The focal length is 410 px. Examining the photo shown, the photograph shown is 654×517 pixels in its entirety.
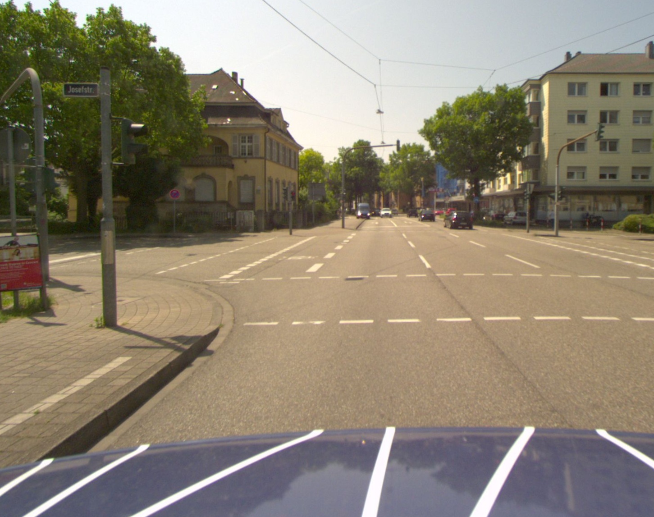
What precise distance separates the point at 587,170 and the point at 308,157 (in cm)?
4267

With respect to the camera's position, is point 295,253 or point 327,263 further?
point 295,253

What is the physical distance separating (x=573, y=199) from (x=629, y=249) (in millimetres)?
25910

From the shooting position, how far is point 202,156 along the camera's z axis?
35.6 meters

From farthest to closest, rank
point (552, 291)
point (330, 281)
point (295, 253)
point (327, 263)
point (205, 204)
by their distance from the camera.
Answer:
1. point (205, 204)
2. point (295, 253)
3. point (327, 263)
4. point (330, 281)
5. point (552, 291)

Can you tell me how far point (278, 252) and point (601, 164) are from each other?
36.4 meters

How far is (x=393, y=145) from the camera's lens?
3248 cm

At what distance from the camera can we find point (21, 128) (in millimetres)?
24865

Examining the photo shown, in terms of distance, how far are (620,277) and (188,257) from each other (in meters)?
15.1

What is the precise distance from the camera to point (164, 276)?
12581 mm

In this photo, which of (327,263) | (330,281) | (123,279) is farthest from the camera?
(327,263)

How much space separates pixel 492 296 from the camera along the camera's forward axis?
25.3 ft

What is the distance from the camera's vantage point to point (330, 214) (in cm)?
5139

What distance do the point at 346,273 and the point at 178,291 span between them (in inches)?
162

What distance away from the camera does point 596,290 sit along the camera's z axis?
8.11 metres

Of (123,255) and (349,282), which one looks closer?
(349,282)

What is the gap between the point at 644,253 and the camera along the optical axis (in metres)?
15.6

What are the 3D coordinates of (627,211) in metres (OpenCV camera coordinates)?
(30.31, -4.65, 36.98)

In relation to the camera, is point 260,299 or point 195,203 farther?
point 195,203

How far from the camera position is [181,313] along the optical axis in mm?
7899

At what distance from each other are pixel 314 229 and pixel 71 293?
2340 centimetres

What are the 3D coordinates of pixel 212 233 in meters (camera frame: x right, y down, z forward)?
(-7.37, -1.74, 28.82)

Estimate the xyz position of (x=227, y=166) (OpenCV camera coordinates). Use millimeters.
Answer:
(-8028, -7744, 35376)
